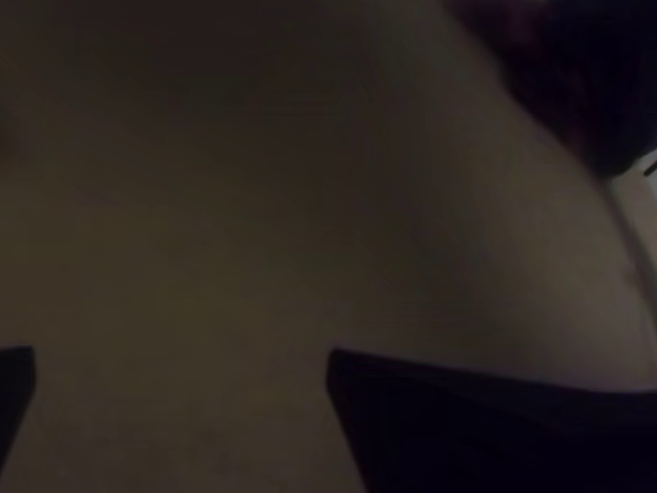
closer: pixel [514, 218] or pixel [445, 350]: pixel [445, 350]
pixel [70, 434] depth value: 7.8 inches
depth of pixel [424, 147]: 16.9 inches
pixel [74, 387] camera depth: 8.2 inches
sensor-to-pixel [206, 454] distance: 8.9 inches
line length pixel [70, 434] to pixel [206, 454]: 2.6 inches
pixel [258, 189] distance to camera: 12.6 inches
